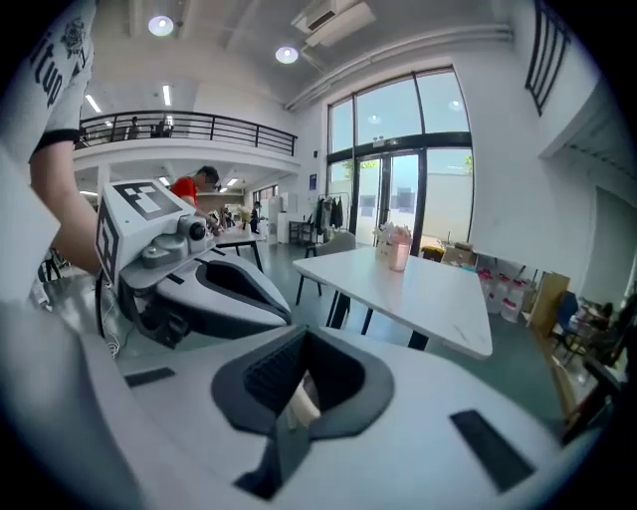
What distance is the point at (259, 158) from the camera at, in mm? 3775 mm from the camera.
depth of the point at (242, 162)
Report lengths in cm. 353.8 cm or so.
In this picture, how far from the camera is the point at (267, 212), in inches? Roughly 208.6 in.
